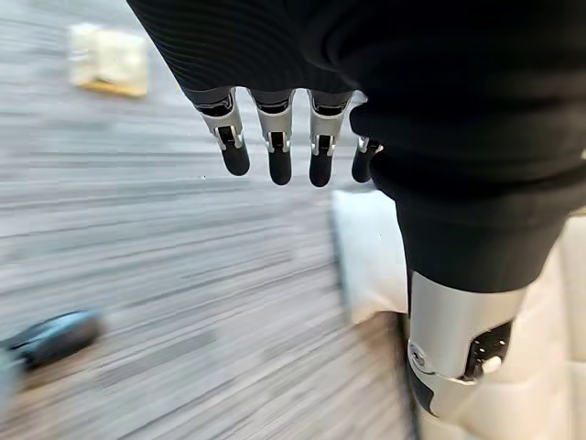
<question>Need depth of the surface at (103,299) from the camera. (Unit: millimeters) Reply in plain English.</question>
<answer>The surface at (103,299) appears at a camera distance of 508 mm.</answer>
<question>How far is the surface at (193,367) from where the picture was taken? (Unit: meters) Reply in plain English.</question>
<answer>The surface at (193,367) is at a depth of 0.593 m.</answer>
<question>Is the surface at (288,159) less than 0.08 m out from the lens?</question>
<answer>no</answer>
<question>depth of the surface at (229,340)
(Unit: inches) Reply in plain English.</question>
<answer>The camera sees the surface at (229,340) at a depth of 25.3 in.</answer>
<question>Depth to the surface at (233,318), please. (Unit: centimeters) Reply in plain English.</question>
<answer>Along the camera's viewing axis, the surface at (233,318) is 65.4 cm out.</answer>
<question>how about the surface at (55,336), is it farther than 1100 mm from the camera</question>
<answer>no</answer>
